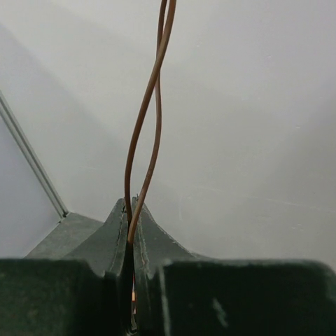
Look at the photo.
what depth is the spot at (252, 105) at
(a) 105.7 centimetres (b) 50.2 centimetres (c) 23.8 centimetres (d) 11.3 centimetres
(b)
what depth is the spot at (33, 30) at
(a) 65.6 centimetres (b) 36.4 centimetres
(a)
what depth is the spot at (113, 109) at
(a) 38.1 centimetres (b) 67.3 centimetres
(b)
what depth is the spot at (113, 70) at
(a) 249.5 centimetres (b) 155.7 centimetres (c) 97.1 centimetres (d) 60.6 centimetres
(d)
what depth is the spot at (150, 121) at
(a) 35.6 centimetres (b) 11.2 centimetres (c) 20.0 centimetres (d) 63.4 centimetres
(d)
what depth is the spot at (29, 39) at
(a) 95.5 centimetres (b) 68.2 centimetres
(b)
